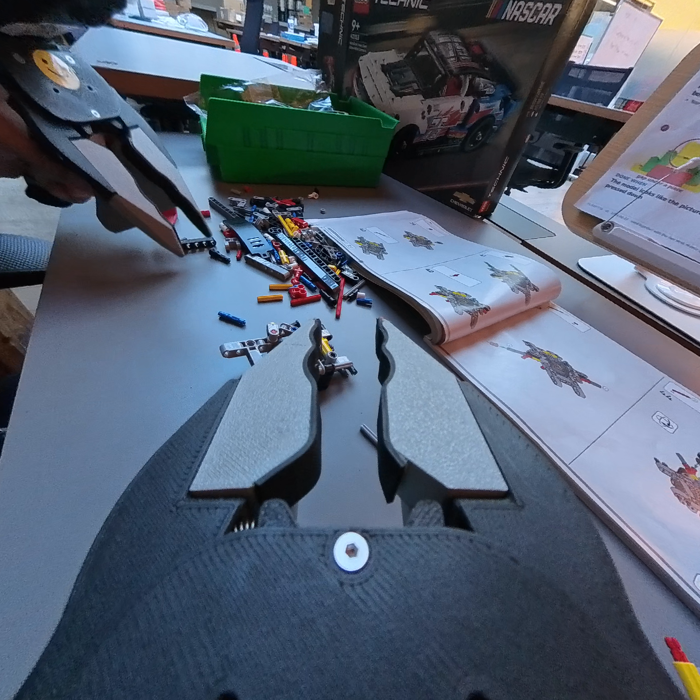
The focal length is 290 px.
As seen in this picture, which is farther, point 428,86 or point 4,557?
point 428,86

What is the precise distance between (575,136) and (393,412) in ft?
7.105

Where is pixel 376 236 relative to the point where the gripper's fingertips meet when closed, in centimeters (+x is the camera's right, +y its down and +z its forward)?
(3.6, -14.1, 24.6)

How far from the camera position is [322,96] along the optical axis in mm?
565

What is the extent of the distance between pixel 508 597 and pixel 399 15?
722 millimetres

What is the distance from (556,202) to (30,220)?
4056mm

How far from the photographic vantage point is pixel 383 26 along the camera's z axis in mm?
497

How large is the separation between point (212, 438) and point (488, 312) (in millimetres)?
261

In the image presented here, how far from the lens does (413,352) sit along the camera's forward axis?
109 mm

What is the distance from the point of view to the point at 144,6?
251.8cm

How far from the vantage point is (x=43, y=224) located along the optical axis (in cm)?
148.5

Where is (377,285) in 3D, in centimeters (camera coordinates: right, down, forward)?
(3.1, -7.1, 32.3)

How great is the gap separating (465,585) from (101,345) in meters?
0.263

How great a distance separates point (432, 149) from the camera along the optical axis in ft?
1.710

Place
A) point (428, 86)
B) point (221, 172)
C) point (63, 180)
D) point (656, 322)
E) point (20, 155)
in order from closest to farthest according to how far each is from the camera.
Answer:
point (20, 155) < point (63, 180) < point (656, 322) < point (221, 172) < point (428, 86)

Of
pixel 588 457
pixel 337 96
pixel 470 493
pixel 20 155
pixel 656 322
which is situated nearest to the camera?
pixel 470 493

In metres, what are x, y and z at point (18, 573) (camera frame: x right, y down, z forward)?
(-0.142, 0.096, 0.126)

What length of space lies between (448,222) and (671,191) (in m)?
0.249

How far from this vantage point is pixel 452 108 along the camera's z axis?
47.5 cm

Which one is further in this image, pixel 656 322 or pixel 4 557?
pixel 656 322

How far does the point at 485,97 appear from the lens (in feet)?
1.431

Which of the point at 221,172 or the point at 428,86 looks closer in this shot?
the point at 221,172

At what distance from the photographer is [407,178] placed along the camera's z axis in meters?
0.580

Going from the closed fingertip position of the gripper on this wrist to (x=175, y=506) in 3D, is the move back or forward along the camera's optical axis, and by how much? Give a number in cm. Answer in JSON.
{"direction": "back", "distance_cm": 9.3}

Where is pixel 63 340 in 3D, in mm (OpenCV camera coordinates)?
(-206, -7, 211)

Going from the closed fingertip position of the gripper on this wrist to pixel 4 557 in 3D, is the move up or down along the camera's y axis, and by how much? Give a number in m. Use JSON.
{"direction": "down", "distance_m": 0.105}

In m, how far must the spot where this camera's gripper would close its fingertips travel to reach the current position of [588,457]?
0.196
